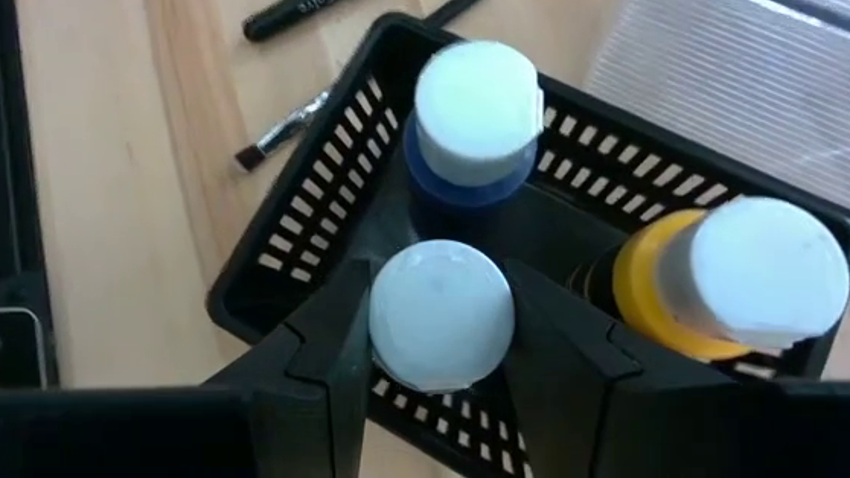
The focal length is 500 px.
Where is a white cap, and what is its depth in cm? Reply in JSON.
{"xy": [440, 303], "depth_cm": 8.8}
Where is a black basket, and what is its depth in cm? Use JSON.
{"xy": [620, 174], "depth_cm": 16.7}
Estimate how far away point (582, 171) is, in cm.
18.4
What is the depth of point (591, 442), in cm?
6.5
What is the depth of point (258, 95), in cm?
21.8
